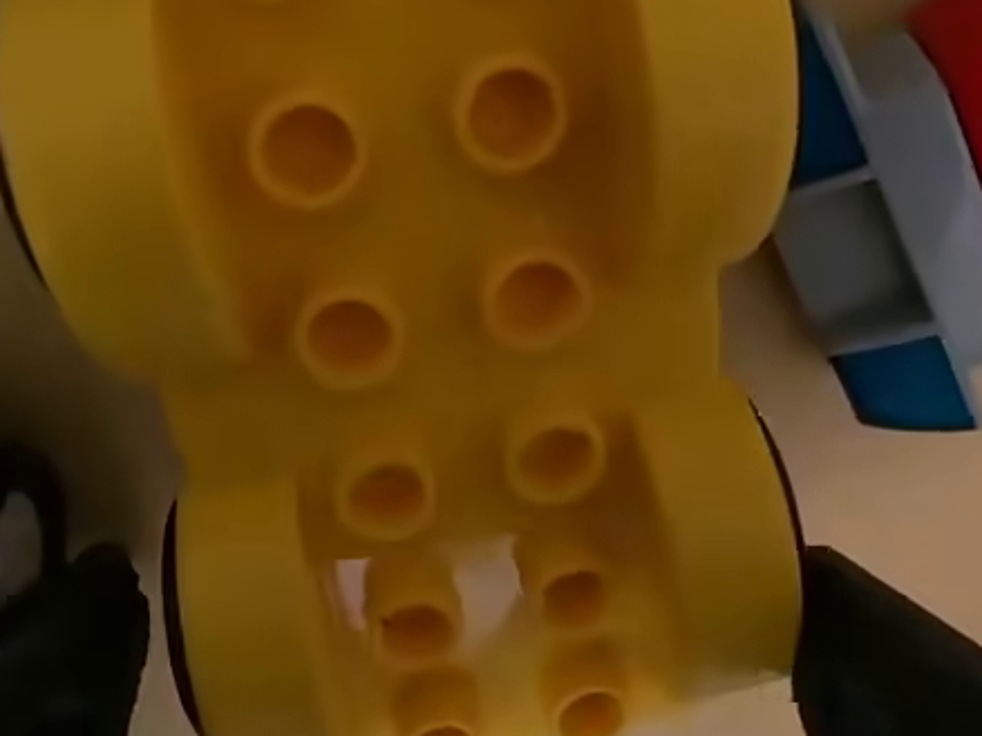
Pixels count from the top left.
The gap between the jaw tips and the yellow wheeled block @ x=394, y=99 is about 0.06 metres.
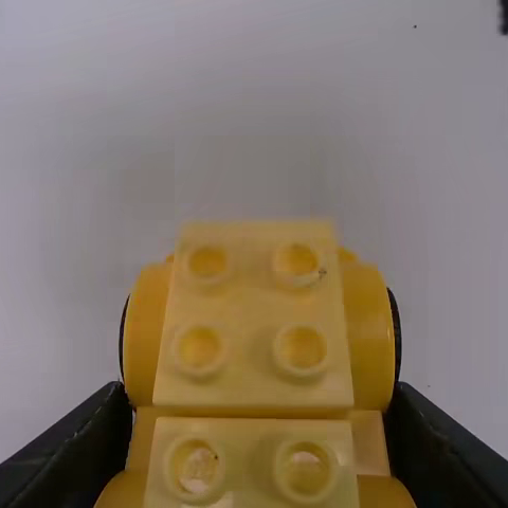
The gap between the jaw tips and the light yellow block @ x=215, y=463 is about 0.03 metres.
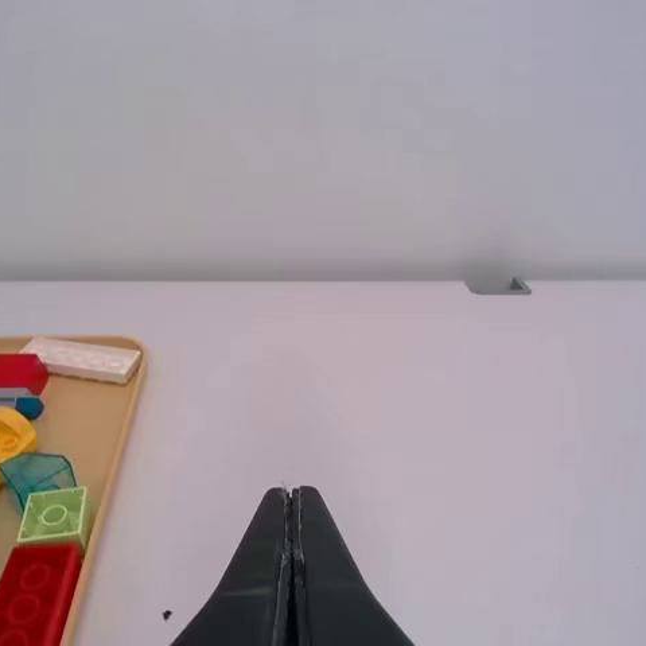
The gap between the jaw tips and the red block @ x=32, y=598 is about 0.21 metres.
